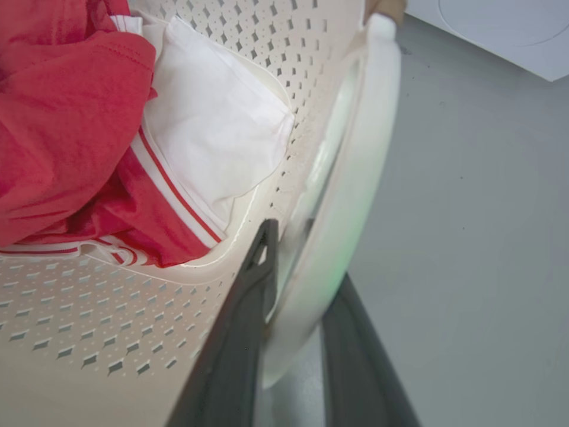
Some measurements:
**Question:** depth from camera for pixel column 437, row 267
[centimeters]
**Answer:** 33.3 centimeters

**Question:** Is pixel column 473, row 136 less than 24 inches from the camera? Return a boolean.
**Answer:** true

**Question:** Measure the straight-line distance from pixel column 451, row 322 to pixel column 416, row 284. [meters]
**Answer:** 0.058 meters

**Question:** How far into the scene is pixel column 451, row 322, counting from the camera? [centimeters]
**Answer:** 33.0 centimeters

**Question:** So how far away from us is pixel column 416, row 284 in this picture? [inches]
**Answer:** 13.1 inches

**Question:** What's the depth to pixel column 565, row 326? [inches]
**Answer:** 12.8 inches

